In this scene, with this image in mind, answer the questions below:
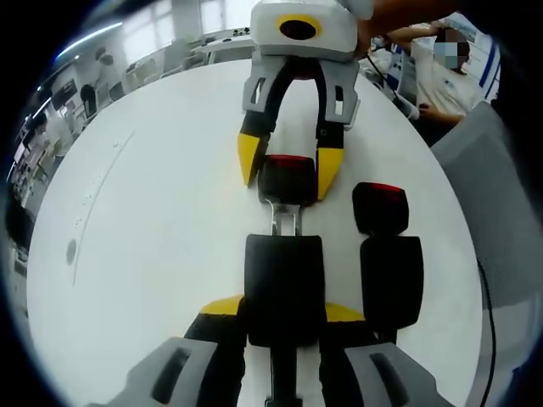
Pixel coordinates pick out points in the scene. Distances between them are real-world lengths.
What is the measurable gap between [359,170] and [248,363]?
0.729ft

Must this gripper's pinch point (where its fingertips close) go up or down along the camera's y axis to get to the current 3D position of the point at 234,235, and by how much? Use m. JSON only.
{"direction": "up", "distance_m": 0.045}

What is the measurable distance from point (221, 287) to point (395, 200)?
166 millimetres

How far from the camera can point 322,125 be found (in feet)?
0.436

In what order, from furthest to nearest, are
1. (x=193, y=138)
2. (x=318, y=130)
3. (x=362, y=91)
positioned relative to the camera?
(x=362, y=91) > (x=193, y=138) > (x=318, y=130)

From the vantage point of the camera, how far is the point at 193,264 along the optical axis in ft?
0.446

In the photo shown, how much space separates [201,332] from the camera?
6.9 centimetres

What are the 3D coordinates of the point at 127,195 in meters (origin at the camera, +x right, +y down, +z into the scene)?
(-0.191, -0.031, 0.166)

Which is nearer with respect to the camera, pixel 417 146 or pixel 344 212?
pixel 344 212

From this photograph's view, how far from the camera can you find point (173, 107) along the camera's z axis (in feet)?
0.880

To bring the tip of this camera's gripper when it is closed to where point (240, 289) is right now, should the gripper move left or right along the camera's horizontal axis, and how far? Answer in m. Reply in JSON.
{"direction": "left", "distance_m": 0.033}

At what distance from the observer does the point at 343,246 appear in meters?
0.149

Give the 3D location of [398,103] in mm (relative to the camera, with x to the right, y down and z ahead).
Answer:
(607, -593, 629)

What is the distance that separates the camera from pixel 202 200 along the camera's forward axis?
0.540 feet

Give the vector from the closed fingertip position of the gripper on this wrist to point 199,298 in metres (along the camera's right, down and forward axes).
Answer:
(-0.066, 0.004, 0.008)

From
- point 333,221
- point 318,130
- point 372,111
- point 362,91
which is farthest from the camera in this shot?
point 362,91

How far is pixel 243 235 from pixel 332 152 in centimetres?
10.2

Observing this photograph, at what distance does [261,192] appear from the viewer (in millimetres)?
155

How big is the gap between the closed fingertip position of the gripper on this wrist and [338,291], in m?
0.046

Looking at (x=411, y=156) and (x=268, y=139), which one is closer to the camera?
(x=268, y=139)

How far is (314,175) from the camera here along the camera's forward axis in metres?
0.155

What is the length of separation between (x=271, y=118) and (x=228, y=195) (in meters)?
0.084

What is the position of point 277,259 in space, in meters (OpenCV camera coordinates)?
(-0.001, 0.025, 0.112)

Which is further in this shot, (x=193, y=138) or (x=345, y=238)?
(x=193, y=138)

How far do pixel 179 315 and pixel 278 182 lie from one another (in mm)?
140

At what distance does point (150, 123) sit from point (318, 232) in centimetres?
35.5

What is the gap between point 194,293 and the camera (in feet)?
0.409
